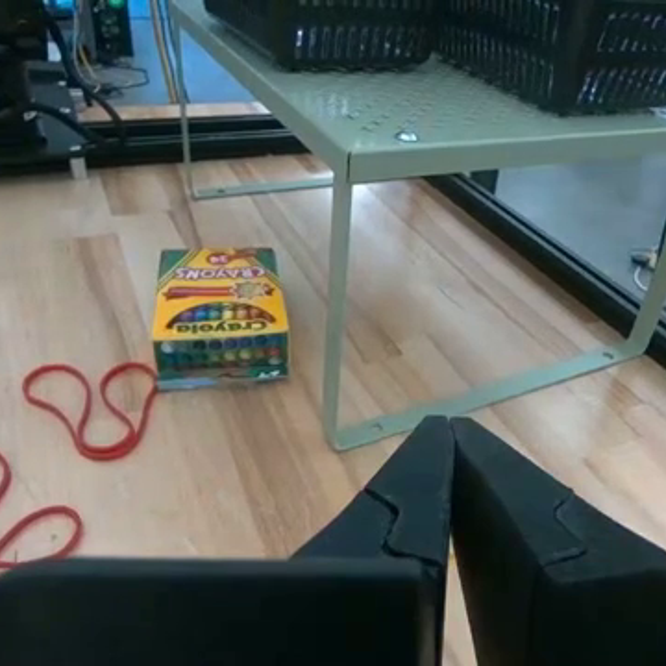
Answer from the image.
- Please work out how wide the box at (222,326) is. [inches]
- 2.8 inches.
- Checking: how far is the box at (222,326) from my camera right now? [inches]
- 13.1 inches.
